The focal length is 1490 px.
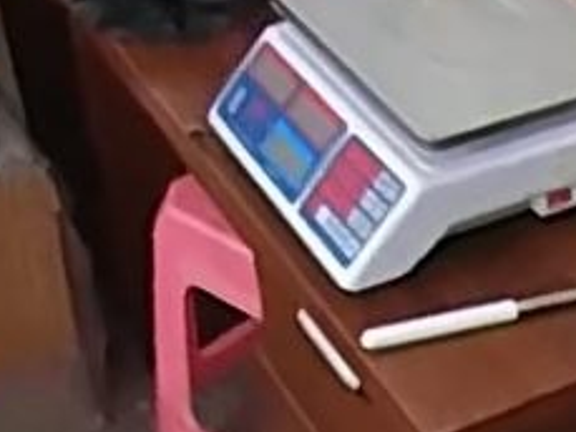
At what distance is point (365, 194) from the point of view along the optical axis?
1021mm

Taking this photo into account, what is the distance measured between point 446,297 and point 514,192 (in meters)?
0.089

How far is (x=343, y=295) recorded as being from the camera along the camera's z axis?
3.303 feet

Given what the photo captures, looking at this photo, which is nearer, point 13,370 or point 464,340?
point 464,340

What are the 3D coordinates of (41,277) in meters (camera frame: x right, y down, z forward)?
(-0.294, 0.075, 1.852)

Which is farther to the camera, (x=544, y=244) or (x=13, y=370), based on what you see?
(x=13, y=370)

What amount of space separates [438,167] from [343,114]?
0.432 feet

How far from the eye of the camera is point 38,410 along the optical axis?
1.966m

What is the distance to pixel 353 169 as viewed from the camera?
41.44 inches

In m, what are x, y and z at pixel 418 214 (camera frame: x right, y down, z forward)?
(0.086, -0.001, 0.978)

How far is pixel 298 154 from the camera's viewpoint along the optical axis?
43.68 inches

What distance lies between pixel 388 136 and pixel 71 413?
108.0cm

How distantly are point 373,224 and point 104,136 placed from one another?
1.041m

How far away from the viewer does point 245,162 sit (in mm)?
1157

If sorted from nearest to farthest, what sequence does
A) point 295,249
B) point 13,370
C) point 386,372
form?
1. point 386,372
2. point 295,249
3. point 13,370

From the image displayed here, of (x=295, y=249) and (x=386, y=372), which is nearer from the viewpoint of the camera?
(x=386, y=372)

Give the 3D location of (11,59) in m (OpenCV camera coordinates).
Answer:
(-0.384, -0.220, 2.172)

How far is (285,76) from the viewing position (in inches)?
45.14

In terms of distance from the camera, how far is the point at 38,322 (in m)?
1.884

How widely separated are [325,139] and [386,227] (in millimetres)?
140

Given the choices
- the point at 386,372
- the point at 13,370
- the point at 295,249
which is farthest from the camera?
the point at 13,370

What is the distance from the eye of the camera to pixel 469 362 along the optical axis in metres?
0.963

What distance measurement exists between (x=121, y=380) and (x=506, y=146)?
119.4cm
